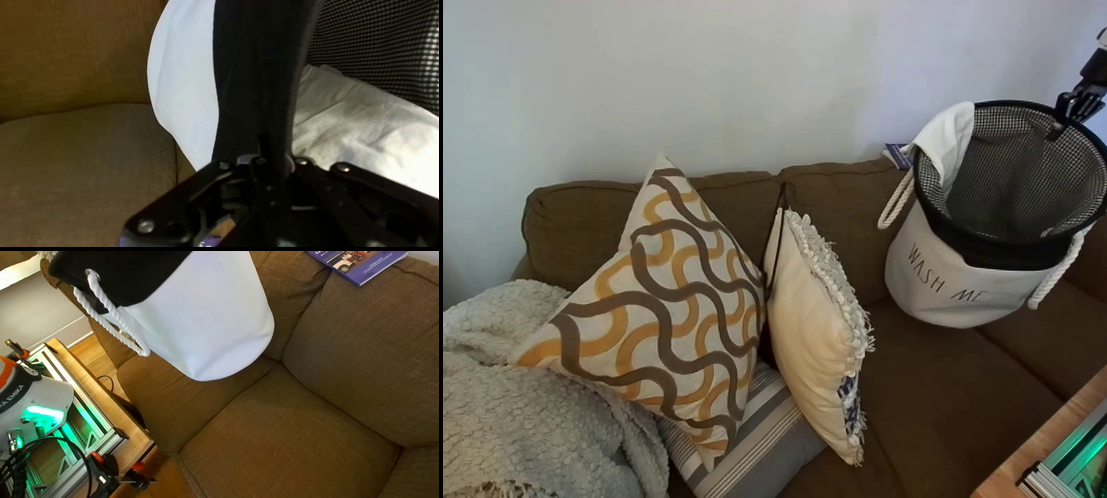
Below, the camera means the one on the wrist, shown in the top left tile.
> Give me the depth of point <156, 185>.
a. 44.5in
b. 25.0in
b.
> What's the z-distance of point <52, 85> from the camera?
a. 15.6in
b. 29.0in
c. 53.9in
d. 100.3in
b.
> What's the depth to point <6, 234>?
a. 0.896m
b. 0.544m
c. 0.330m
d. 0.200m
b.
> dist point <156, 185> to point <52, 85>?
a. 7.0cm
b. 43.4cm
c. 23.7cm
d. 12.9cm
b.
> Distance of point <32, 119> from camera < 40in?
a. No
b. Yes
b.
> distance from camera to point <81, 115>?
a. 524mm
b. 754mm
b.
